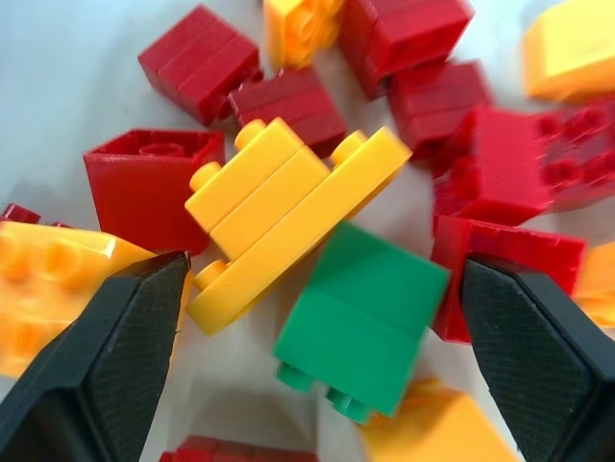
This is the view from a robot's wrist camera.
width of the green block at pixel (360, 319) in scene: 32 millimetres
